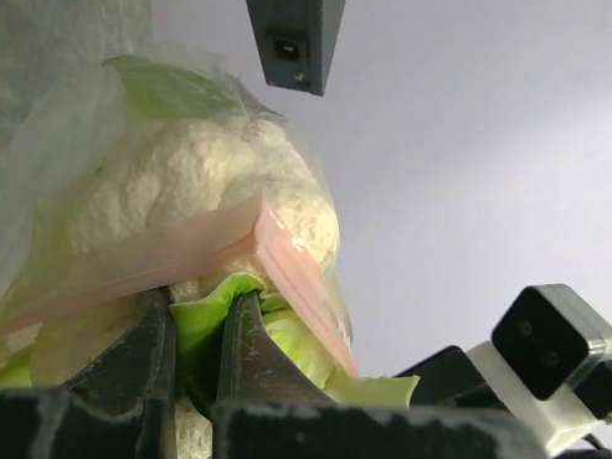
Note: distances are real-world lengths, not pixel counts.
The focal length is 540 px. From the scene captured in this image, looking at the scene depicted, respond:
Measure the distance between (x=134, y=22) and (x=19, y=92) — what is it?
0.310 m

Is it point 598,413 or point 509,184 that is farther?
point 509,184

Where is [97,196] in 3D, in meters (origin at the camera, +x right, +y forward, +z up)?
(-0.053, 0.131, 0.008)

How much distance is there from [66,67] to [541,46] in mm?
598

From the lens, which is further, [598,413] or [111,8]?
[111,8]

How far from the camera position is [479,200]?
0.748m

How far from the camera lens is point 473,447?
0.110ft

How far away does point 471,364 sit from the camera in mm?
260

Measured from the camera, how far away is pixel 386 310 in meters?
0.753

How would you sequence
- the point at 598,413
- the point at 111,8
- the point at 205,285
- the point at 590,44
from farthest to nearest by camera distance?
the point at 590,44 > the point at 111,8 > the point at 598,413 > the point at 205,285

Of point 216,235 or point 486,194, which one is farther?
point 486,194

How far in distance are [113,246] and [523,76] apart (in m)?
0.730

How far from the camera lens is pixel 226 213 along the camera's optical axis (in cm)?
13.0

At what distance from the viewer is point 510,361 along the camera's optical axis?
0.273 meters

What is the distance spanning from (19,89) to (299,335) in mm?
411

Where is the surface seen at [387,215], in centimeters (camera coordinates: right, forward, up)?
(10.8, 75.5, 1.9)

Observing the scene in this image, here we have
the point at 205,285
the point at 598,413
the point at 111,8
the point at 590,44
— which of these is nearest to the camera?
the point at 205,285

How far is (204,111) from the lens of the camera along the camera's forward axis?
149 mm

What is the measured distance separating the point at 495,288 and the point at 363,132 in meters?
0.273

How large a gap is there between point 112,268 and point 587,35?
78.1 cm

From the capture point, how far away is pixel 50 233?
0.451ft

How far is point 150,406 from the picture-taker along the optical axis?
0.214 feet

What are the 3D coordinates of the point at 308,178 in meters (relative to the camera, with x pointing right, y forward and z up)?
(0.000, 0.149, 0.014)
